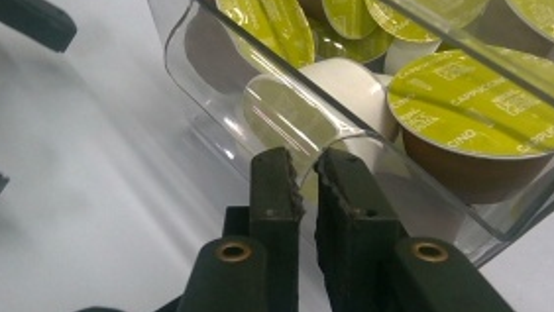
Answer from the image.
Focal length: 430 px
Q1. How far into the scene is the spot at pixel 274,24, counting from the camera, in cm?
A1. Around 16.8 centimetres.

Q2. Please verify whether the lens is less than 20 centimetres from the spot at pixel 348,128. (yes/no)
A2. Yes

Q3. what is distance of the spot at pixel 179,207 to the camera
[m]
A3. Somewhere near 0.206 metres.

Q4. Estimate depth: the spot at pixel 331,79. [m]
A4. It's 0.136 metres away.

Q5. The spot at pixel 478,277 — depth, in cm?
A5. Close to 6.4 centimetres.

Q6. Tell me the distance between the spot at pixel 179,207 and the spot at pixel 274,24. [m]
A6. Around 0.097 metres, point to point.

